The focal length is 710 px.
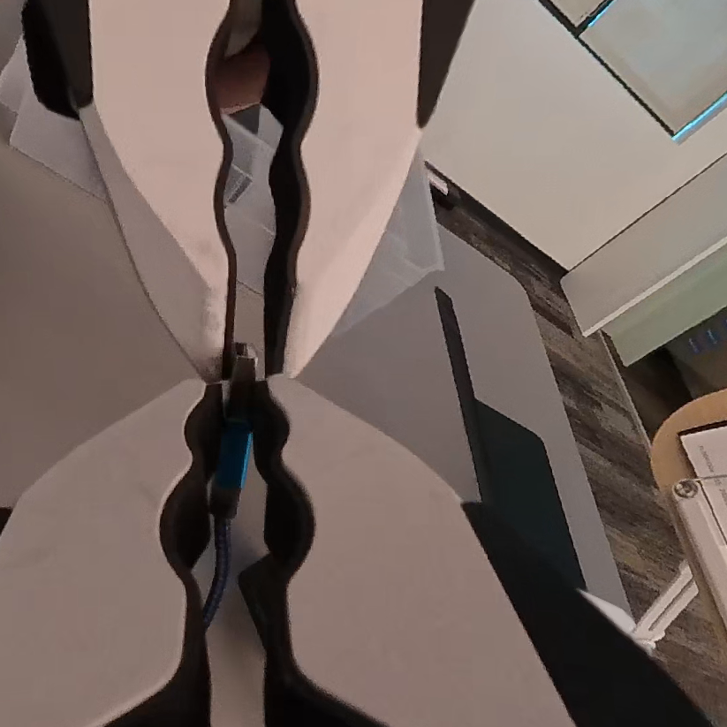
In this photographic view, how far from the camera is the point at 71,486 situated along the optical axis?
0.09 m

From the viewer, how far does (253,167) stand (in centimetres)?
44.1

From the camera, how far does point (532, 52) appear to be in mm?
3062

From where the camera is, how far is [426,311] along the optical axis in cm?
70.5

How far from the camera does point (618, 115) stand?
10.858ft

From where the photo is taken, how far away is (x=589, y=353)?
140.10 inches

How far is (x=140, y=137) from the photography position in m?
0.13

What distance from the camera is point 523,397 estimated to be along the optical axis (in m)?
0.74

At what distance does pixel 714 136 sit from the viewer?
3445mm
